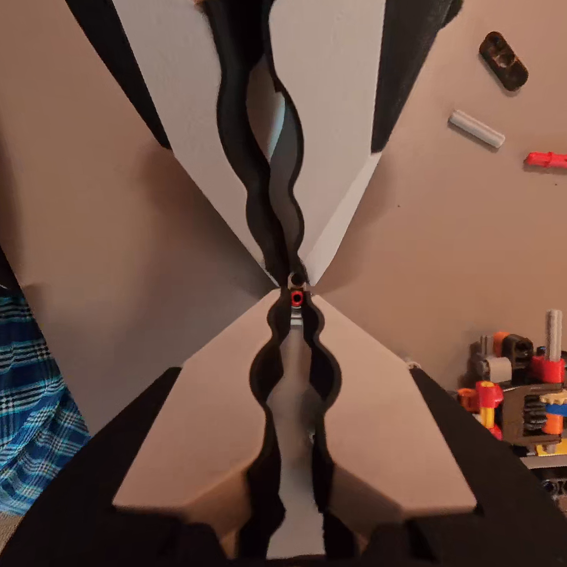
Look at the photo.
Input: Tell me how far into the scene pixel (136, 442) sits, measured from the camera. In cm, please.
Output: Approximately 7.2 cm.
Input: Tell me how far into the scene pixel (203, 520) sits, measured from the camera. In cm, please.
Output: Approximately 5.9 cm.
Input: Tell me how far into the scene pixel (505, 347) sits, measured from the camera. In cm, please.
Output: Approximately 14.1 cm.
